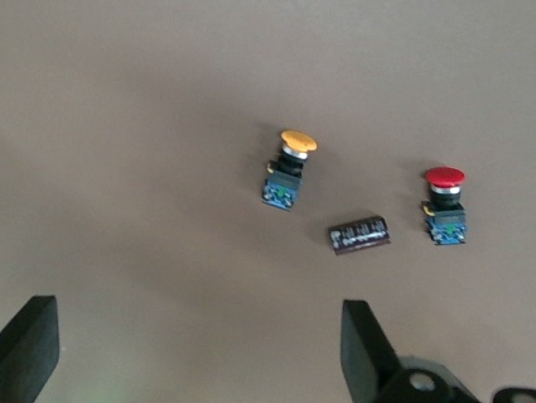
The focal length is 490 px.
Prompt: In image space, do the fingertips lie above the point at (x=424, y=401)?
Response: Yes.

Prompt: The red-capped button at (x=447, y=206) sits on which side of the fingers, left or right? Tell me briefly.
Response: I'd say right.

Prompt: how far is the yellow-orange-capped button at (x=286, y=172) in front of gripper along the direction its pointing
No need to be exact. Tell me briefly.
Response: 356 mm along the approach axis.

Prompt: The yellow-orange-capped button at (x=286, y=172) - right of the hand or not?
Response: yes

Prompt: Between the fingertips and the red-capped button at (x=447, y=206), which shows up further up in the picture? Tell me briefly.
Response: In the picture, the red-capped button at (x=447, y=206) appears further up.

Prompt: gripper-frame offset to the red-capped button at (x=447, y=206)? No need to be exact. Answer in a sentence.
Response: The gripper should go 236 mm right, 56 mm down and 342 mm forward.

